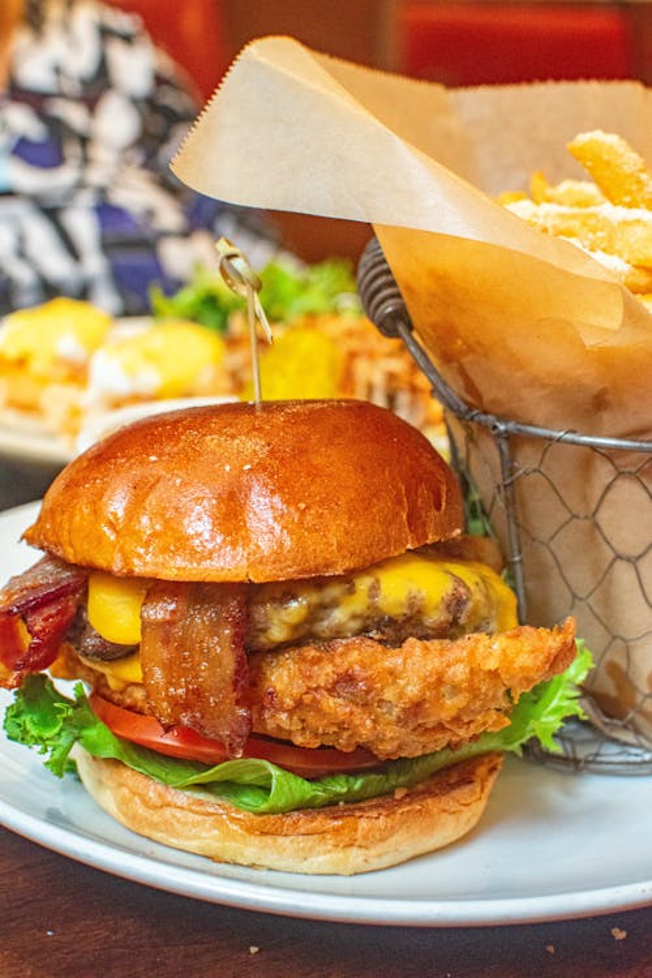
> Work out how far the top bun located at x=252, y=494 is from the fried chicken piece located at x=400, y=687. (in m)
The real-world distance between the top bun located at x=252, y=494 and the fried chicken piece located at x=400, y=687 is approximately 0.062 meters.
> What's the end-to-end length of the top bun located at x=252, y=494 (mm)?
The length of the top bun located at x=252, y=494 is about 108 millimeters.
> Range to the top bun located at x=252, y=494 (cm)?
The top bun located at x=252, y=494 sits 44.2 centimeters from the camera.
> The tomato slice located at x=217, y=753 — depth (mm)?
From the lens, the tomato slice located at x=217, y=753 is about 456 millimeters away.
